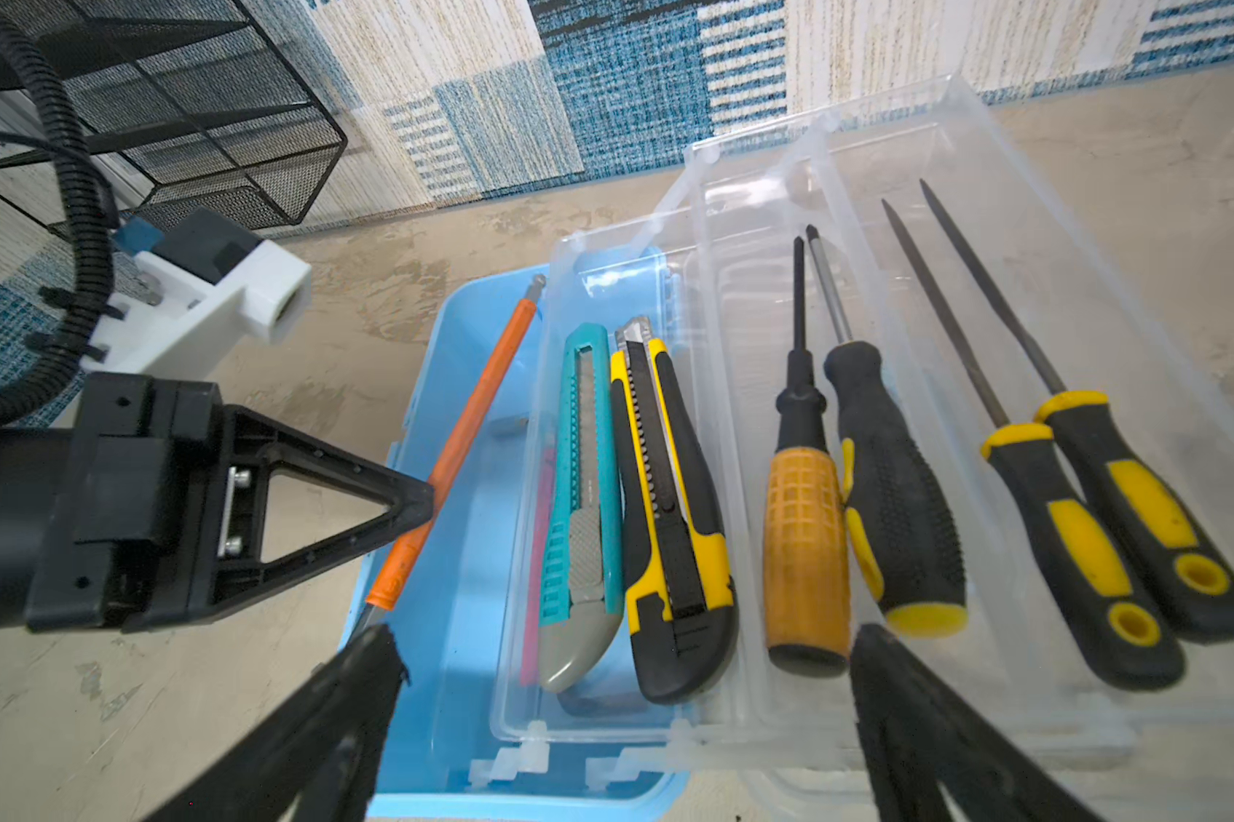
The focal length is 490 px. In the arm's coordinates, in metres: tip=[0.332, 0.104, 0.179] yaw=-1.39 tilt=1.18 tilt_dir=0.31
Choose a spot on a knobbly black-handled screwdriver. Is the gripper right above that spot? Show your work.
Knobbly black-handled screwdriver: at (901, 493)
Where the gripper would land: (688, 717)
Gap right in the image ≈ 0.067 m
Gap up in the image ≈ 0.039 m
Image right, in the arm's axes = (cos(yaw), sin(yaw)) = (cos(-1.39), sin(-1.39)) = (0.180, -0.984)
Image up, in the arm's axes = (-sin(yaw), cos(yaw)) = (0.984, 0.180)
Move = gap right · image right + gap up · image up = 0.067 · (0.180, -0.984) + 0.039 · (0.984, 0.180) = (0.050, -0.059) m
Target = tip + move = (0.332, 0.104) + (0.050, -0.059) = (0.382, 0.045) m
Distance to move = √(0.050² + (-0.059)²) = 0.077 m
Lined up (within 0.02 m)? 0.077 ≥ 0.02, so no
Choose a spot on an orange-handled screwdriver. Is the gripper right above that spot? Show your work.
Orange-handled screwdriver: at (807, 547)
Where the gripper would land: (688, 717)
Gap right in the image ≈ 0.042 m
Gap up in the image ≈ 0.029 m
Image right, in the arm's axes = (cos(yaw), sin(yaw)) = (cos(-1.39), sin(-1.39)) = (0.180, -0.984)
Image up, in the arm's axes = (-sin(yaw), cos(yaw)) = (0.984, 0.180)
Move = gap right · image right + gap up · image up = 0.042 · (0.180, -0.984) + 0.029 · (0.984, 0.180) = (0.036, -0.036) m
Target = tip + move = (0.332, 0.104) + (0.036, -0.036) = (0.368, 0.068) m
Distance to move = √(0.036² + (-0.036)²) = 0.051 m
Lined up (within 0.02 m)? 0.051 ≥ 0.02, so no
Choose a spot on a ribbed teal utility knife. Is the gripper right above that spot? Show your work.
Ribbed teal utility knife: at (584, 477)
Where the gripper would land: (688, 717)
Gap right in the image ≈ -0.038 m
Gap up in the image ≈ 0.084 m
Image right, in the arm's axes = (cos(yaw), sin(yaw)) = (cos(-1.39), sin(-1.39)) = (0.180, -0.984)
Image up, in the arm's axes = (-sin(yaw), cos(yaw)) = (0.984, 0.180)
Move = gap right · image right + gap up · image up = -0.038 · (0.180, -0.984) + 0.084 · (0.984, 0.180) = (0.076, 0.053) m
Target = tip + move = (0.332, 0.104) + (0.076, 0.053) = (0.408, 0.157) m
Distance to move = √(0.076² + 0.053²) = 0.093 m
Lined up (within 0.02 m)? 0.093 ≥ 0.02, so no
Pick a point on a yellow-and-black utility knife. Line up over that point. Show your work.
Yellow-and-black utility knife: at (670, 524)
Where the gripper would land: (688, 717)
Gap right in the image ≈ -0.001 m
Gap up in the image ≈ 0.056 m
Image right, in the arm's axes = (cos(yaw), sin(yaw)) = (cos(-1.39), sin(-1.39)) = (0.180, -0.984)
Image up, in the arm's axes = (-sin(yaw), cos(yaw)) = (0.984, 0.180)
Move = gap right · image right + gap up · image up = -0.001 · (0.180, -0.984) + 0.056 · (0.984, 0.180) = (0.055, 0.011) m
Target = tip + move = (0.332, 0.104) + (0.055, 0.011) = (0.387, 0.115) m
Distance to move = √(0.055² + 0.011²) = 0.056 m
Lined up already (within 0.02 m)? 0.056 ≥ 0.02, so no
